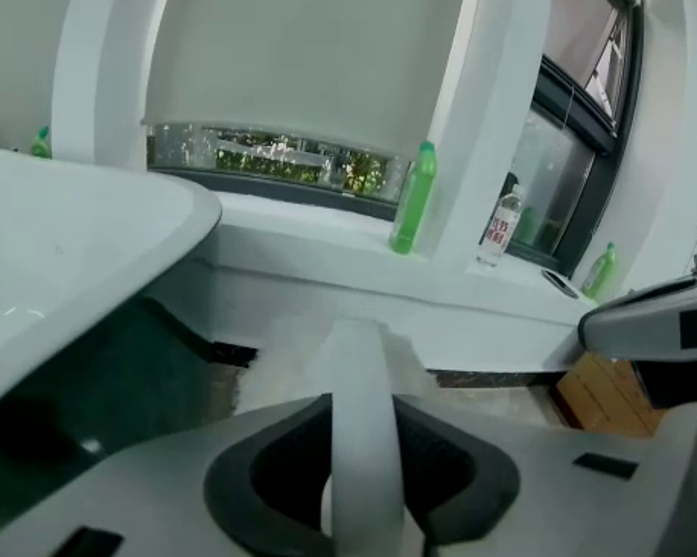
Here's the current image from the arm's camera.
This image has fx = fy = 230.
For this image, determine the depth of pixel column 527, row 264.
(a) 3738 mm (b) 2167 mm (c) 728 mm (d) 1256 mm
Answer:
c
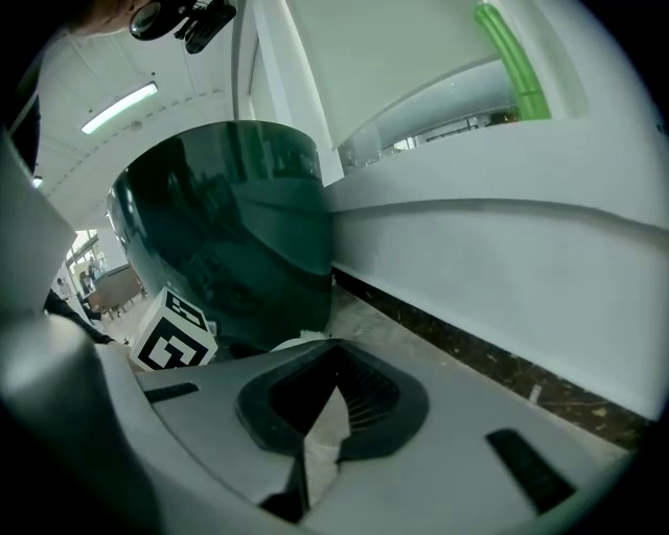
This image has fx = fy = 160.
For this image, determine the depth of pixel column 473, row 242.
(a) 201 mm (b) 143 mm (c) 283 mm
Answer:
a
